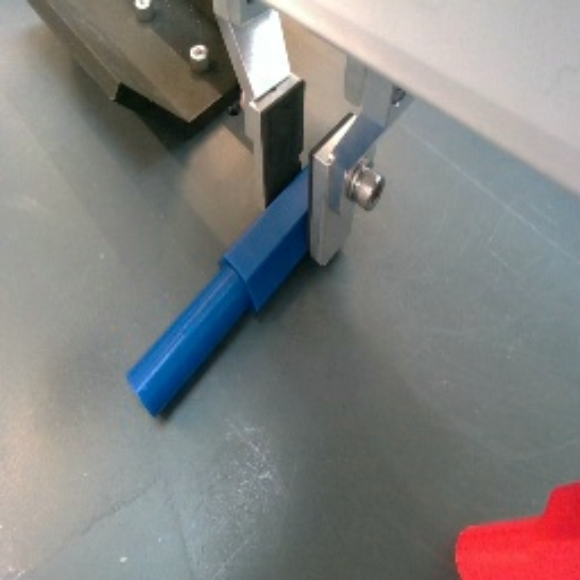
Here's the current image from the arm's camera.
Taking depth into account, point (216,268) and point (456,497) are 10.9 centimetres apart.
Point (266,241) sits 14.3 centimetres from the camera.
Comparing how far point (456,497) and point (560,343) are from the camera, the nearer is point (456,497).
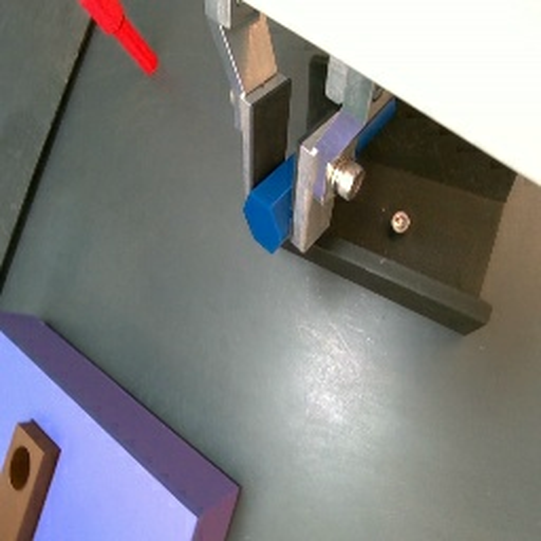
Taking depth into account, point (30,161) and point (227,43) are 30.7 centimetres apart.
Point (476,349) sits 17.8 centimetres from the camera.
Comparing how far point (227,43) and point (26,235) are from the camera, the nearer is point (227,43).
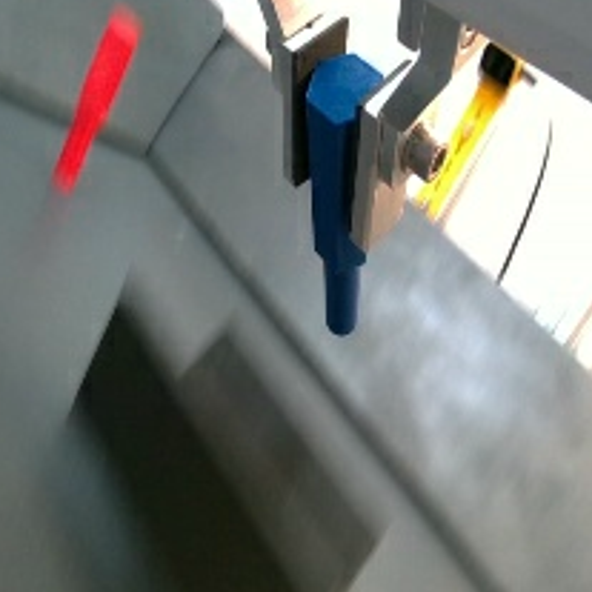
Taking depth into account, point (293,584) and point (530,10) are 13.2 centimetres apart.
Point (110,78) sits 31.7 centimetres from the camera.
Comparing how far point (530,10) and point (141,72) are from the camera, the nearer is point (530,10).
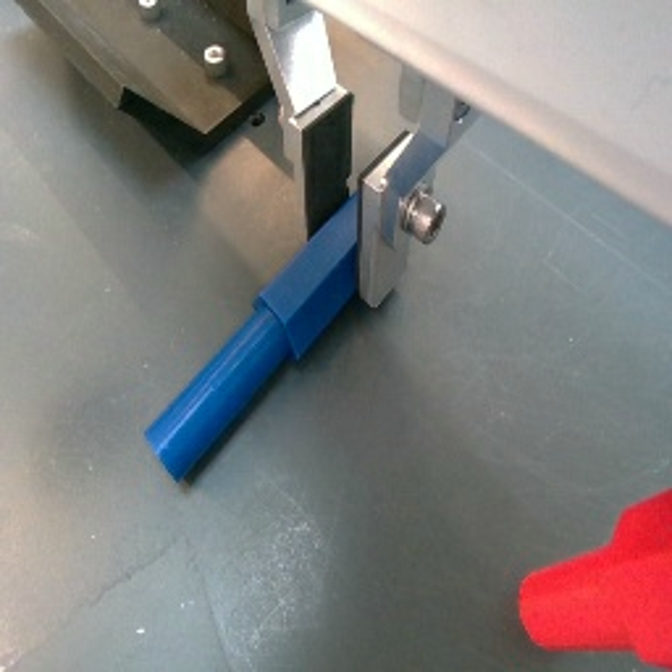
Taking depth into account, point (641,605) and point (345,305) are 10.4 centimetres apart.
Point (641,605) sits 6.9 centimetres from the camera.
